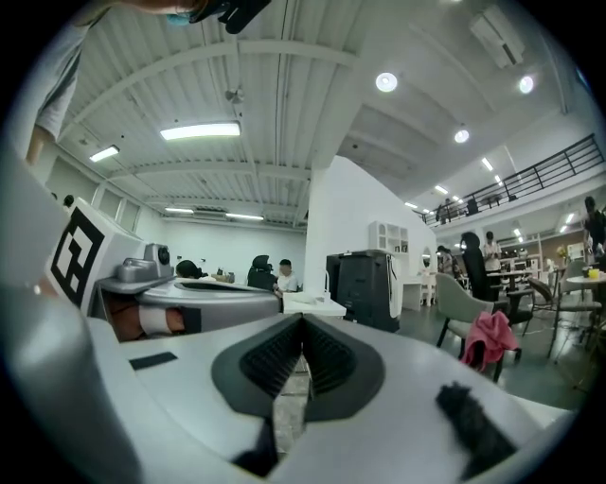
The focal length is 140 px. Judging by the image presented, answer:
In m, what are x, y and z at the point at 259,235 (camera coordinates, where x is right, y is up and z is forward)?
(-1.544, 0.260, 4.638)

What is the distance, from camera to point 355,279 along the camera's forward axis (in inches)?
59.08

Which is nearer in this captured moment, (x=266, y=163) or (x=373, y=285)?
(x=373, y=285)

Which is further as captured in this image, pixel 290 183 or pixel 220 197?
pixel 220 197

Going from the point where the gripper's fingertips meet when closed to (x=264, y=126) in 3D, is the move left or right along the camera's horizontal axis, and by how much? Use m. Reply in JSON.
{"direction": "left", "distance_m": 0.541}

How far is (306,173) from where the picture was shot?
2.392 m

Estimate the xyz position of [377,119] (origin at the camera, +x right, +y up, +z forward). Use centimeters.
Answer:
(252.5, 440.5, 377.3)

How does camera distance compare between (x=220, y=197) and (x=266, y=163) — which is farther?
(x=220, y=197)

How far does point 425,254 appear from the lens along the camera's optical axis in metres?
3.185

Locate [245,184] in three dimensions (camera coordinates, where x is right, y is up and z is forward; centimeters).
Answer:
(-138.6, 135.7, 299.7)

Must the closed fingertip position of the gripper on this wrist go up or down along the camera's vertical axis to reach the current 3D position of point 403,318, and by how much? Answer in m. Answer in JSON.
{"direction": "down", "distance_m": 1.224}

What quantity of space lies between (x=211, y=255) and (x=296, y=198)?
3301mm

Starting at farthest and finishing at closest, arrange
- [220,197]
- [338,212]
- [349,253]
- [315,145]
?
[220,197] → [338,212] → [315,145] → [349,253]

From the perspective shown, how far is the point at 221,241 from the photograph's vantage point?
431.9 centimetres

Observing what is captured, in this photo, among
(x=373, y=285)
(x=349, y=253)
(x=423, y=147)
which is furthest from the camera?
(x=423, y=147)

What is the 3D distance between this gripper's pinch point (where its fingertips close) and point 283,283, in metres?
2.148

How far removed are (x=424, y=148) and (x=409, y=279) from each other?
5946 mm

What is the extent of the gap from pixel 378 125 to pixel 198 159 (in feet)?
18.858

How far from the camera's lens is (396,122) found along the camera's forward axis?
370.5cm

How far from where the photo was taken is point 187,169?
6.571 feet

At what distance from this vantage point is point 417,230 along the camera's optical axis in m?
3.247

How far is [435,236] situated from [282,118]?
4957 millimetres

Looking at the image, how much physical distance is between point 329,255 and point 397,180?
707.8 cm

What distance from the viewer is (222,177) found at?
8.809 ft

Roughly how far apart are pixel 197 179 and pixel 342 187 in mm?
3301

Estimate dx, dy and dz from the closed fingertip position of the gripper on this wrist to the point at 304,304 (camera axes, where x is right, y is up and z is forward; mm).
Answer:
(-7, -494, 1104)

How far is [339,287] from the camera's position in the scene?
1705mm
